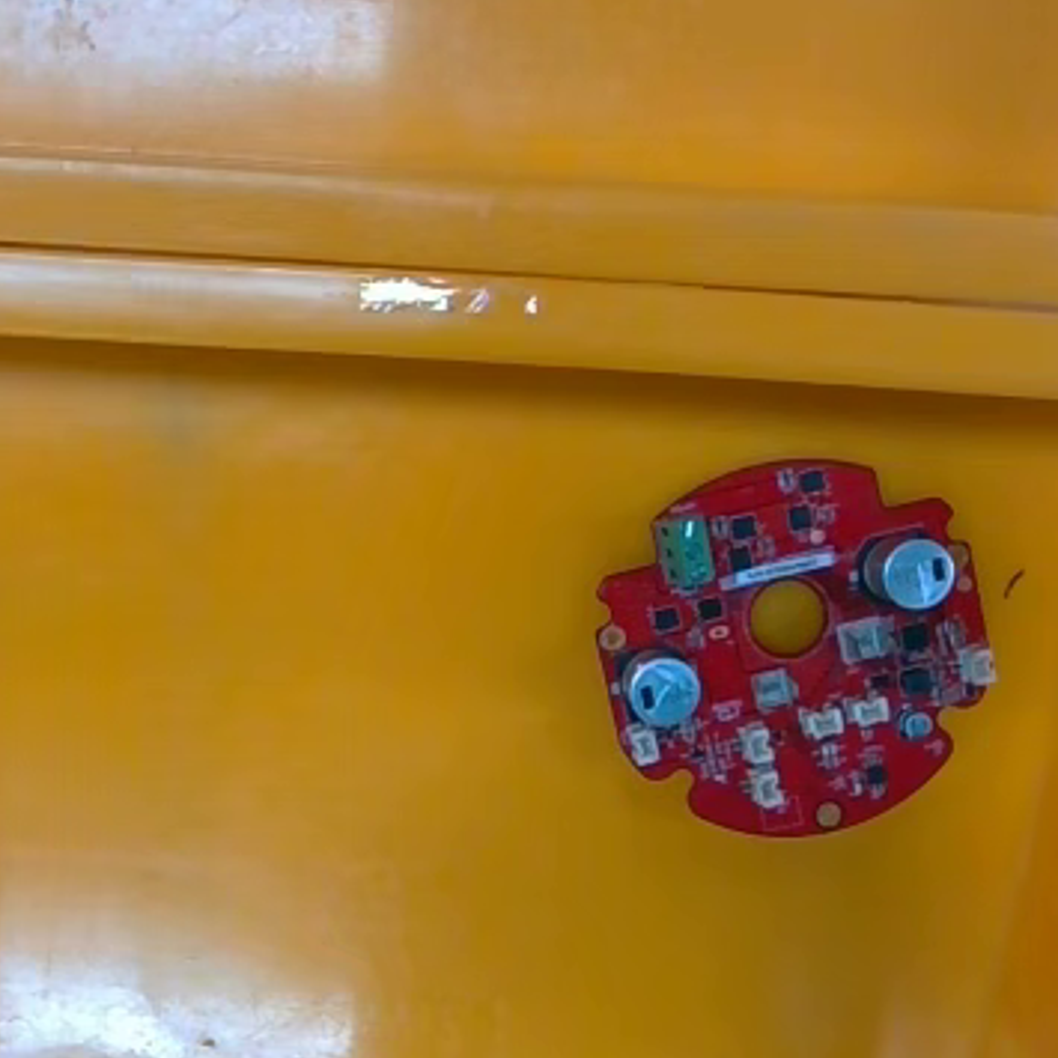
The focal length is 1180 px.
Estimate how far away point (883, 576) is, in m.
0.262
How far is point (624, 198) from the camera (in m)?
0.201
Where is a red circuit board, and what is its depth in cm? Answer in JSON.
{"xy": [859, 722], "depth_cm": 27.6}
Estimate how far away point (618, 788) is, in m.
0.301
